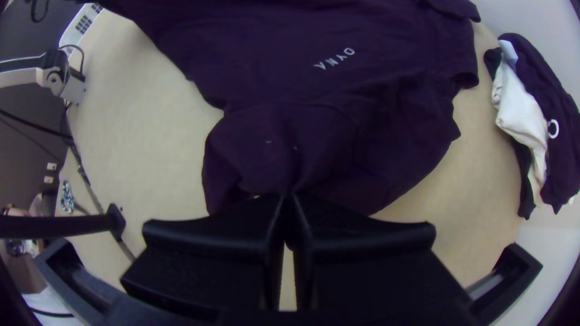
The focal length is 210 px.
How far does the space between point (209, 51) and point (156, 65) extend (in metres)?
0.111

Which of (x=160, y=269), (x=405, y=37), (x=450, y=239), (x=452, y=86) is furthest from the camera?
(x=405, y=37)

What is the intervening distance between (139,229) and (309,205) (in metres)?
0.295

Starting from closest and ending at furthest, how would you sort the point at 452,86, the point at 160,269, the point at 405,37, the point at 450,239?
1. the point at 160,269
2. the point at 450,239
3. the point at 452,86
4. the point at 405,37

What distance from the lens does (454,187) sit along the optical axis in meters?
0.205

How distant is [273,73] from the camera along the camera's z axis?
23.5 centimetres

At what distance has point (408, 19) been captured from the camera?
9.50 inches

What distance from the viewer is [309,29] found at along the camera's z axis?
250 millimetres

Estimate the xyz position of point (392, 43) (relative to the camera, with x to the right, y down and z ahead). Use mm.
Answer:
(139, -129, 237)

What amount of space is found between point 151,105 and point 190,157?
0.367 feet

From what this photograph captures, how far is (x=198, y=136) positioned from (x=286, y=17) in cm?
20.1

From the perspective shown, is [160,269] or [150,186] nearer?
[160,269]

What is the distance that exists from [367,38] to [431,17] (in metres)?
0.150

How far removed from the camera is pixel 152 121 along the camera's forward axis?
252 mm

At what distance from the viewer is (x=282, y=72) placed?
0.767 feet

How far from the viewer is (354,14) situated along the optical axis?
25.0cm

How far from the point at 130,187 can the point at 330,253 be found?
1.052 feet

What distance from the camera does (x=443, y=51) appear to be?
0.751 ft

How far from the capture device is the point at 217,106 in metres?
0.238

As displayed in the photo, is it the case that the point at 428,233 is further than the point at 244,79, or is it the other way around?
the point at 244,79

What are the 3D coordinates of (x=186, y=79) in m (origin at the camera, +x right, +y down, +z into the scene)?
(-0.147, -0.082, 0.259)

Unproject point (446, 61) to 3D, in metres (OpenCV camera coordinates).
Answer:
(0.230, -0.114, 0.225)

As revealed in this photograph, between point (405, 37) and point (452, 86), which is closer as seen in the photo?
point (452, 86)
